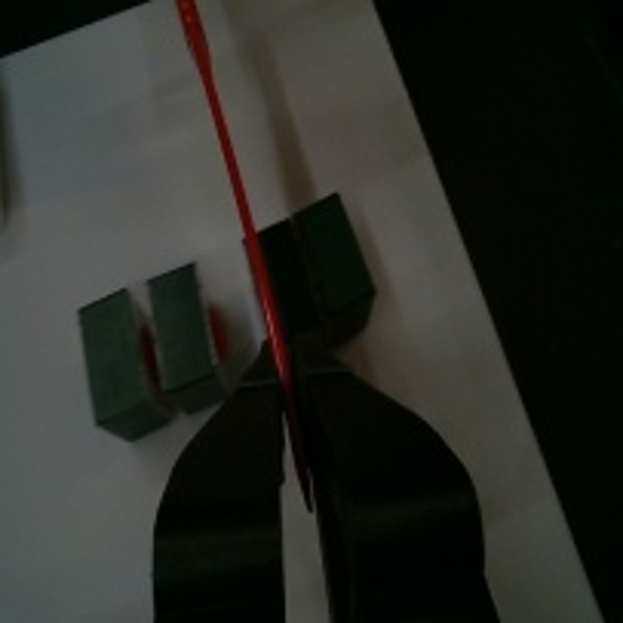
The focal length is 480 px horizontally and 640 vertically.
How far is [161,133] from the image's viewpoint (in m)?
0.254

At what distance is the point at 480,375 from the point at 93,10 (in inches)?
10.13

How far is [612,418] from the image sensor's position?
0.227 meters

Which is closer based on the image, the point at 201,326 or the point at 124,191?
the point at 201,326

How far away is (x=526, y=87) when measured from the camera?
263 millimetres

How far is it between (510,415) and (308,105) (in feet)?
0.507

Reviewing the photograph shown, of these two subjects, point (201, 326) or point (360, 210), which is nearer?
point (201, 326)

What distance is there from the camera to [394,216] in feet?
0.803

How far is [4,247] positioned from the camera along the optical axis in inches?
9.43

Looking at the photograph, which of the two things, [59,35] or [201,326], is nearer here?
[201,326]

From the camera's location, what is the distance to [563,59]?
0.266m

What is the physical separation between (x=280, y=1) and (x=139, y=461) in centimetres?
20.2

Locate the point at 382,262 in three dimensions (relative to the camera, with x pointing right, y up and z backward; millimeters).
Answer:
(35, 18, -239)

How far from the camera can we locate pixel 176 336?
18.7 cm

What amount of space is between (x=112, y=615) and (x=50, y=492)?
0.050 meters

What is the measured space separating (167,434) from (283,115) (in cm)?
13.7

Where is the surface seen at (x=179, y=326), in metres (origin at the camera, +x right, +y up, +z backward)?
(-0.052, -0.005, -0.188)

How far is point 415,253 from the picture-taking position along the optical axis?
0.241m

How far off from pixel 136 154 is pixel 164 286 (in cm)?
8.8

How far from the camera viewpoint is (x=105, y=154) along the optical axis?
9.88 inches

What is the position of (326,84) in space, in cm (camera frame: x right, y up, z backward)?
(0.8, 9.3, -26.1)
